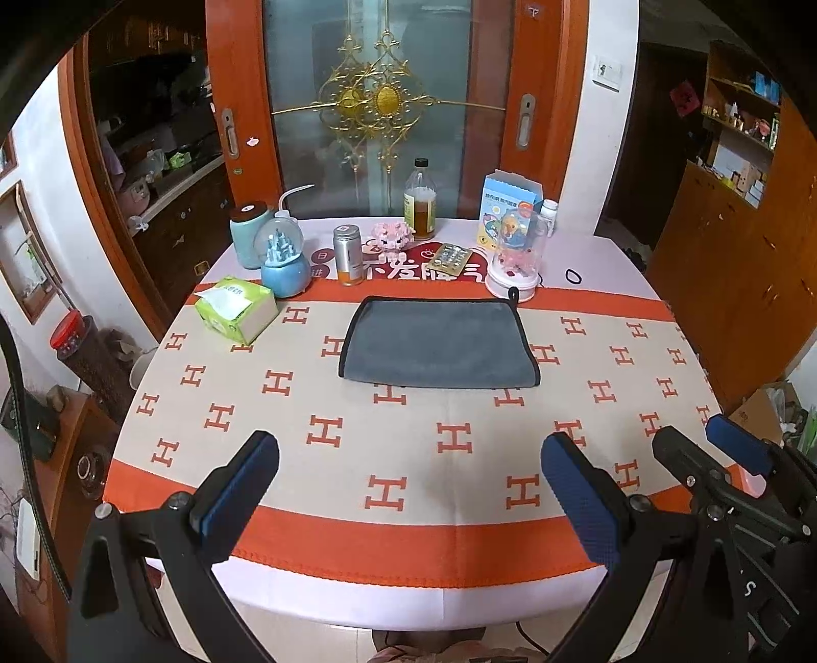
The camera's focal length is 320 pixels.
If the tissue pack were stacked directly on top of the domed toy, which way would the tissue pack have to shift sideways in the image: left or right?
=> Right
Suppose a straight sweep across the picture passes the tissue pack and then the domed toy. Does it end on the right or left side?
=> Right
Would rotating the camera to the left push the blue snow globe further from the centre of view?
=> No
